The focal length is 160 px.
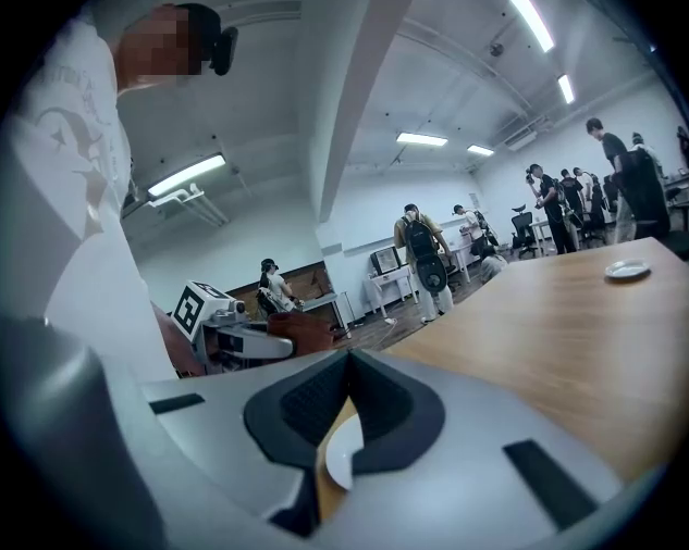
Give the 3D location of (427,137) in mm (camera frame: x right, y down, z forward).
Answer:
(1305, -2196, 1965)

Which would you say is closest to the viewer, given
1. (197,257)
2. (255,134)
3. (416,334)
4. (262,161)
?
(416,334)

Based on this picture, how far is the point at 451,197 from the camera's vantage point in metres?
3.44

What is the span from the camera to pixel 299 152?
211.5 centimetres

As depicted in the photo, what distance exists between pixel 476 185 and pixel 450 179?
1.18 meters

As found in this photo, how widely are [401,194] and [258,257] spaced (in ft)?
10.30

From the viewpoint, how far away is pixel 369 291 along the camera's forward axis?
10.132ft

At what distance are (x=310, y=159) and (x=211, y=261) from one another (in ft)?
8.36

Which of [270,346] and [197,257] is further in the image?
[197,257]

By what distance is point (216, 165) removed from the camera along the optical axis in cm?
146.5

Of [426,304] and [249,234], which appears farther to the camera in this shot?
[249,234]

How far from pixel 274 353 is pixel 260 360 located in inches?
1.02

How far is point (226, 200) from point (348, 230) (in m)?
2.47

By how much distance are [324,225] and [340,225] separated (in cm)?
35.5

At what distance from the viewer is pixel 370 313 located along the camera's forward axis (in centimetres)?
314.2

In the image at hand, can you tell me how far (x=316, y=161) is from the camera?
1.55 m

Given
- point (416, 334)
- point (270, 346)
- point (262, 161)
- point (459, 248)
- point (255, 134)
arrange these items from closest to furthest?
point (270, 346) < point (416, 334) < point (255, 134) < point (262, 161) < point (459, 248)

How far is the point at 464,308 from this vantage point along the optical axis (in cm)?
49.4

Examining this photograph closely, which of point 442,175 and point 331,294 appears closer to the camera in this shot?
point 331,294

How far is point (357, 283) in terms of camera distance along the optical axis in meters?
3.05

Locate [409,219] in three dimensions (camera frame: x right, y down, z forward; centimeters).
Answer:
(73.9, -63.6, 172.3)

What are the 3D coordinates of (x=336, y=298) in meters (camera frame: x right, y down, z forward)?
(-0.131, 0.403, 2.793)

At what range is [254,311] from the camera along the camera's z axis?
8.902ft
